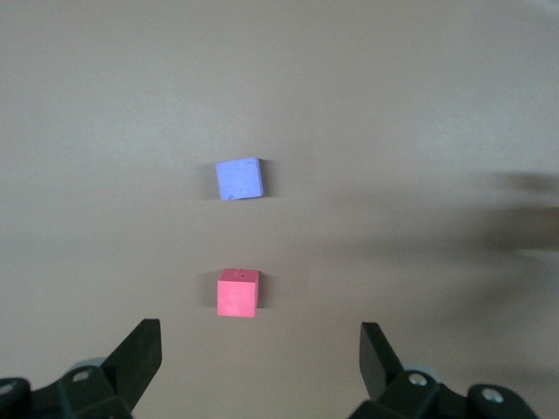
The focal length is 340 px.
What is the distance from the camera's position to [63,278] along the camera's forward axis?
0.596 meters

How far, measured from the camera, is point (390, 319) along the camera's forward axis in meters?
0.603

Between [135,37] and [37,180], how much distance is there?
29.1 centimetres

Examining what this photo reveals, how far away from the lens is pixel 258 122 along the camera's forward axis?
0.554 meters

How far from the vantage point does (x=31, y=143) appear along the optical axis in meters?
0.561

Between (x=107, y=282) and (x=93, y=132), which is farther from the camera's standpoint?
(x=107, y=282)

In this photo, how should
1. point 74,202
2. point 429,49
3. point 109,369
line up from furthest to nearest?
point 74,202, point 429,49, point 109,369

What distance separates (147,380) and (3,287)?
64.5 cm

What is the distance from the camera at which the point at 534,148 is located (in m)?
0.556

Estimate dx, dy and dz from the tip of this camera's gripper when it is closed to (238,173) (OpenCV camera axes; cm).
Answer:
(-5.6, -12.2, 34.3)

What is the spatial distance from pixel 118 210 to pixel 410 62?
1.782 ft

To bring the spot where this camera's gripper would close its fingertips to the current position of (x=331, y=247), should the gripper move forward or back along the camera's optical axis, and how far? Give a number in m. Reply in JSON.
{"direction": "forward", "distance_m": 0.420}

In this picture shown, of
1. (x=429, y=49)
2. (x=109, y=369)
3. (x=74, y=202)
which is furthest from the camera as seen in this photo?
(x=74, y=202)

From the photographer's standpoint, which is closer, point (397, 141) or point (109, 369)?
point (109, 369)

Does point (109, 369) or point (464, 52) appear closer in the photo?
point (109, 369)

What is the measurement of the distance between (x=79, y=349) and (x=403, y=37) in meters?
0.779

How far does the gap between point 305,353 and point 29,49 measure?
2.259ft

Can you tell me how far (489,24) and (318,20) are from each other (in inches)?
10.62

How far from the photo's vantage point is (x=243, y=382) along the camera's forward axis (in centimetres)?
62.4

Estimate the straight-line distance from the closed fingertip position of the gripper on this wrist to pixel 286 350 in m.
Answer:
0.487

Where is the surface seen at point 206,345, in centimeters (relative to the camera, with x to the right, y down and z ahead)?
(-13.8, 24.0, 61.4)

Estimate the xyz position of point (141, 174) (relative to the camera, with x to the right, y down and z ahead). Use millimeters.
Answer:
(-236, -66, 568)

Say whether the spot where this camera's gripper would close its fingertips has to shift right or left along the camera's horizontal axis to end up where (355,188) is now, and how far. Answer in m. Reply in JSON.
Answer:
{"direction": "right", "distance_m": 0.134}

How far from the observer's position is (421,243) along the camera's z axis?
582mm

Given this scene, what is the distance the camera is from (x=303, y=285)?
59.5cm

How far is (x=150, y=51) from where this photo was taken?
0.538 m

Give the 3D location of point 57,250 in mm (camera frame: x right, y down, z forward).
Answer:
(-395, 65, 588)
